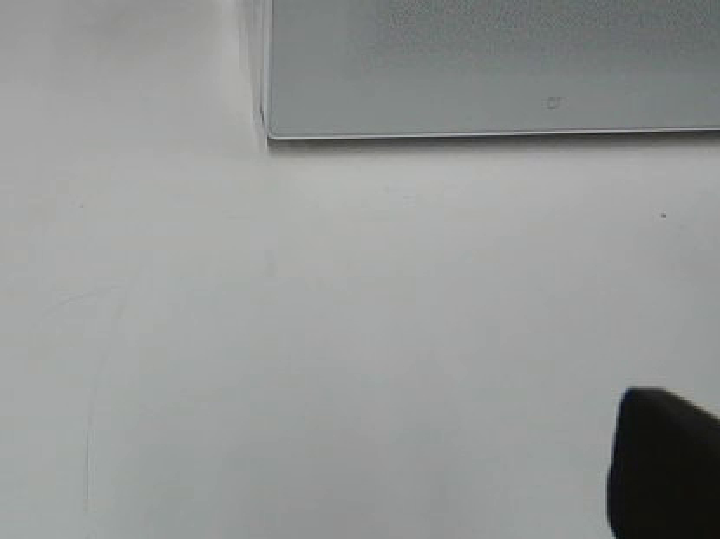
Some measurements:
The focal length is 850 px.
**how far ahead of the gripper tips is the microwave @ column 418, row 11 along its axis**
15.6 inches from the fingertips.

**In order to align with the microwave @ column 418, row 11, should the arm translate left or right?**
Right, that's it.

